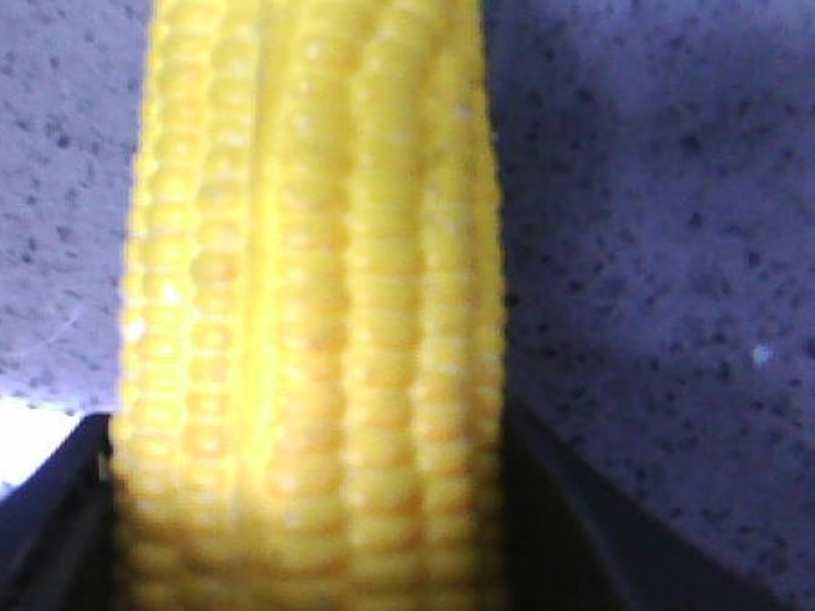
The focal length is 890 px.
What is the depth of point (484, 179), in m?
0.099
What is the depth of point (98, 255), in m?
0.152
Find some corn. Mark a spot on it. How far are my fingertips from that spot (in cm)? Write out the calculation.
Where the fingertips would meet: at (307, 474), depth: about 11.7 cm
Corn: at (303, 433), depth: about 8.3 cm
Forward = object depth - fingertip depth = 8.3 - 11.7 = -3.4 cm
Right of the fingertips: about -0.1 cm
Down from the fingertips: about -1.3 cm
Distance = sqrt(forward^2 + right^2 + down^2) = sqrt((-3.4)^2 + (-0.1)^2 + (-1.3)^2) = 3.6 cm
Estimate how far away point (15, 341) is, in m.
0.153
